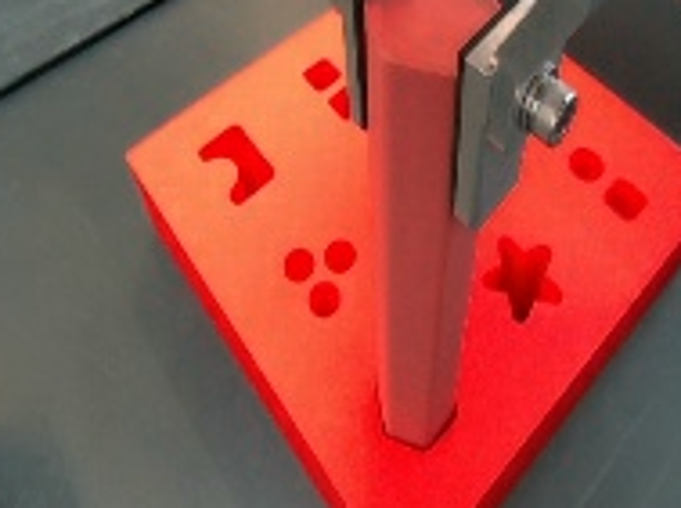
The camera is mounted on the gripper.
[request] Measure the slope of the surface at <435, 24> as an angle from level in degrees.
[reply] 1 degree
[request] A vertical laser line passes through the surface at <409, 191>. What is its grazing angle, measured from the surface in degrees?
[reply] 3 degrees
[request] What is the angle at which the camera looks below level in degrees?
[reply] 52 degrees
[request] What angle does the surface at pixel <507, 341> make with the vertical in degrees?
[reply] 90 degrees
